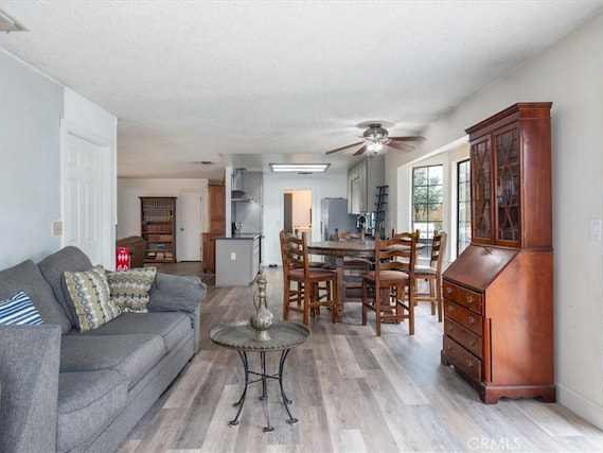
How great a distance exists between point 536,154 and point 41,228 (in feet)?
11.7

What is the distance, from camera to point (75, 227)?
359 cm

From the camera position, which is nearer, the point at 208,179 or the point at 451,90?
the point at 451,90

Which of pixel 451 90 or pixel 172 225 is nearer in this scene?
pixel 451 90

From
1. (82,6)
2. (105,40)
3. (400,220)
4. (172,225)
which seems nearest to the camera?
(82,6)

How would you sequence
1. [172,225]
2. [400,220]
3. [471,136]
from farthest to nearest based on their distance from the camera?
[172,225] → [400,220] → [471,136]

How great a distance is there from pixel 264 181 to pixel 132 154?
3.48 meters

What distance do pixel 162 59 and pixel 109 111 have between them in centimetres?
164

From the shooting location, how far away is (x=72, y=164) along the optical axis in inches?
139

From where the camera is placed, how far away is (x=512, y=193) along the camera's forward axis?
2.58 m

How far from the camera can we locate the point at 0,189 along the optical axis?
2.53m

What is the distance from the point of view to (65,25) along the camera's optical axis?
2.23 m

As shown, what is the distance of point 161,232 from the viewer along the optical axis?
10.2 metres

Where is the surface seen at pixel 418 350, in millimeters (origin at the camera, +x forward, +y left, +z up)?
(3523, -1049, -1117)

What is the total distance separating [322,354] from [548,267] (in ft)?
6.08

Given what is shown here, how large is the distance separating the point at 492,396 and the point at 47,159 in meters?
3.64

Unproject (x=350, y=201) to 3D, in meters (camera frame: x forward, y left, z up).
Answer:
(8.06, -1.01, 0.53)

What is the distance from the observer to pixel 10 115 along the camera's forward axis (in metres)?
2.62

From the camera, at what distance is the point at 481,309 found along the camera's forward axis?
99.1 inches

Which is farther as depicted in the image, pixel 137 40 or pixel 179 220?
pixel 179 220

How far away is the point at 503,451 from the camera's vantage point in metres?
1.99

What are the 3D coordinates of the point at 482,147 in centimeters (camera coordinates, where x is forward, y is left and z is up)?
(292, -135, 58)

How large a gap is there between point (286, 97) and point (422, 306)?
339cm
